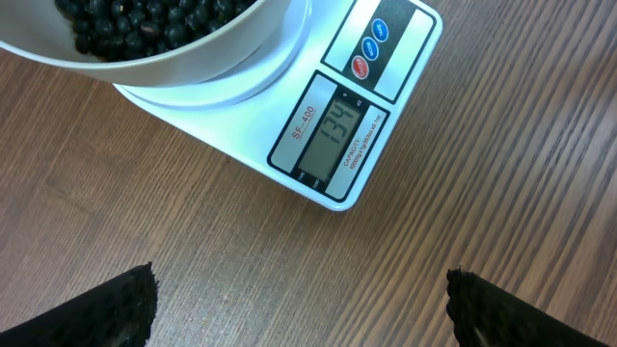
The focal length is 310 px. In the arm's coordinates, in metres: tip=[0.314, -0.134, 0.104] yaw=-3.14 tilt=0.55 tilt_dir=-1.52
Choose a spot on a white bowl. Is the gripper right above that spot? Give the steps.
White bowl: at (37, 35)
Going straight down, the gripper lands at: (313, 240)
Gap right in the image: about -0.131 m
Gap up in the image: about 0.103 m
Image right, in the arm's axes = (cos(yaw), sin(yaw)) = (cos(-3.14), sin(-3.14)) = (-1.000, -0.002)
Image up, in the arm's axes = (-sin(yaw), cos(yaw)) = (0.002, -1.000)
Move = gap right * image right + gap up * image up = -0.131 * (-1.000, -0.002) + 0.103 * (0.002, -1.000) = (0.131, -0.103) m
New position = tip + move = (0.314, -0.134) + (0.131, -0.103) = (0.445, -0.237) m
Length of the move = sqrt(0.131^2 + (-0.103)^2) = 0.167 m
Lined up (within 0.02 m)? 0.167 >= 0.02, so no
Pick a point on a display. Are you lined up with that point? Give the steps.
Display: at (335, 130)
Going straight down, the gripper lands at: (313, 240)
Gap right in the image: about 0.014 m
Gap up in the image: about 0.072 m
Image right, in the arm's axes = (cos(yaw), sin(yaw)) = (cos(-3.14), sin(-3.14)) = (-1.000, -0.002)
Image up, in the arm's axes = (-sin(yaw), cos(yaw)) = (0.002, -1.000)
Move = gap right * image right + gap up * image up = 0.014 * (-1.000, -0.002) + 0.072 * (0.002, -1.000) = (-0.014, -0.072) m
New position = tip + move = (0.314, -0.134) + (-0.014, -0.072) = (0.300, -0.206) m
Length of the move = sqrt((-0.014)^2 + (-0.072)^2) = 0.073 m
Lined up (within 0.02 m)? 0.073 >= 0.02, so no
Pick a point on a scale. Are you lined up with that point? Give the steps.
Scale: at (299, 112)
Going straight down, the gripper lands at: (313, 240)
Gap right in the image: about -0.009 m
Gap up in the image: about 0.082 m
Image right, in the arm's axes = (cos(yaw), sin(yaw)) = (cos(-3.14), sin(-3.14)) = (-1.000, -0.002)
Image up, in the arm's axes = (-sin(yaw), cos(yaw)) = (0.002, -1.000)
Move = gap right * image right + gap up * image up = -0.009 * (-1.000, -0.002) + 0.082 * (0.002, -1.000) = (0.009, -0.082) m
New position = tip + move = (0.314, -0.134) + (0.009, -0.082) = (0.323, -0.216) m
Length of the move = sqrt(0.009^2 + (-0.082)^2) = 0.082 m
Lined up (within 0.02 m)? 0.082 >= 0.02, so no
